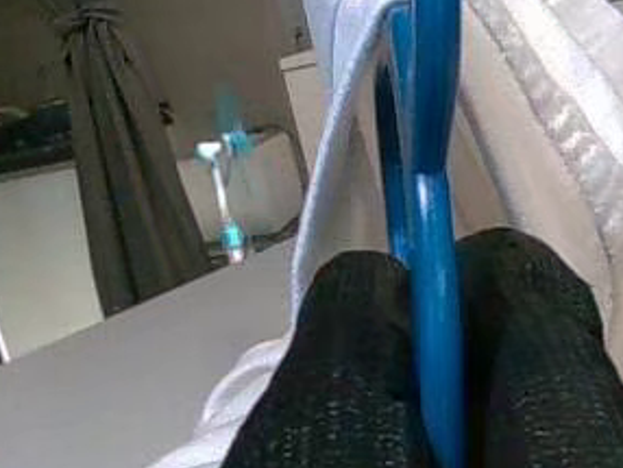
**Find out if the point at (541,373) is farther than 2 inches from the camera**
yes

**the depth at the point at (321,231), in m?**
The depth is 0.117 meters.

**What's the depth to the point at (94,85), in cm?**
Looks like 149.6 centimeters.

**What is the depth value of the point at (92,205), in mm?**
I'd say 1579 millimeters.

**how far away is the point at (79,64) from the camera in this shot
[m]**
I'd estimate 1.495 meters.

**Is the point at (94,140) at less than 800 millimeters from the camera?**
no

